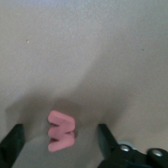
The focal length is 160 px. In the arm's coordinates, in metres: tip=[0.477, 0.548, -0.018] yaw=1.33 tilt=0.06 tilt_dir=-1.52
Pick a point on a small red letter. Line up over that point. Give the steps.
Small red letter: at (61, 131)
Going straight down, the gripper lands at: (61, 128)
Offset right in the picture ~ 0.003 m
Offset up in the picture ~ 0.010 m
Picture right, in the arm's axes = (cos(yaw), sin(yaw)) = (cos(1.33), sin(1.33)) = (0.238, 0.971)
Picture up, in the arm's axes = (-sin(yaw), cos(yaw)) = (-0.971, 0.238)
Move = offset right * picture right + offset up * picture up = 0.003 * (0.238, 0.971) + 0.010 * (-0.971, 0.238) = (-0.009, 0.005) m
Target = tip + move = (0.477, 0.548) + (-0.009, 0.005) = (0.468, 0.553) m
Distance to move = sqrt((-0.009)**2 + 0.005**2) = 0.010 m
Lined up before moving (within 0.02 m)? 0.010 < 0.02, so yes
